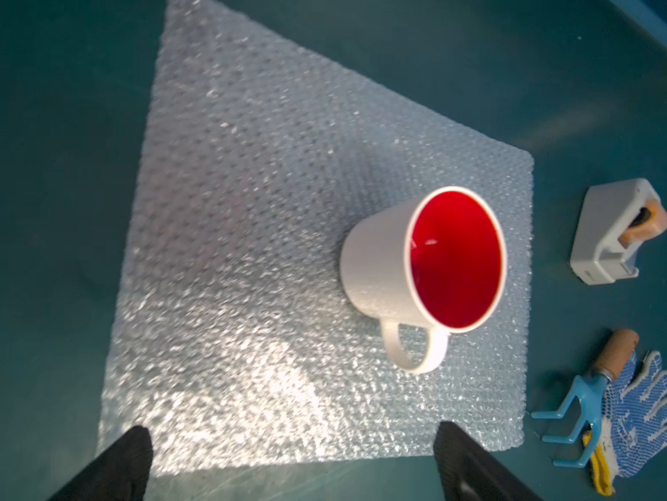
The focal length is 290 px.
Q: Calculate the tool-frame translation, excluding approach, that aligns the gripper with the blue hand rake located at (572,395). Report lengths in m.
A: To line the gripper up with the blue hand rake located at (572,395) in its own frame, it should move 0.300 metres to the right and 0.181 metres down.
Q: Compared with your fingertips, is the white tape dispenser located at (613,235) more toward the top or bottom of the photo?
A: The white tape dispenser located at (613,235) is closer to the top edge than the fingertips.
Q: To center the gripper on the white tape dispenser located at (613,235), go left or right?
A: Hmm, right.
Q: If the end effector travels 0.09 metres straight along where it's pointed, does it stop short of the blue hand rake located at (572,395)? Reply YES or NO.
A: YES.
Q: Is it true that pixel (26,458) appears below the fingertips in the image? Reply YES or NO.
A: YES.
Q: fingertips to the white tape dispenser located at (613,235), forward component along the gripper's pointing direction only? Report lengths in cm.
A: Roughly 23.4 centimetres ahead of the tips.
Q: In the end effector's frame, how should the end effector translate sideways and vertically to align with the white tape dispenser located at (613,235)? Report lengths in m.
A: Shift 0.360 metres to the right and 0.043 metres down.
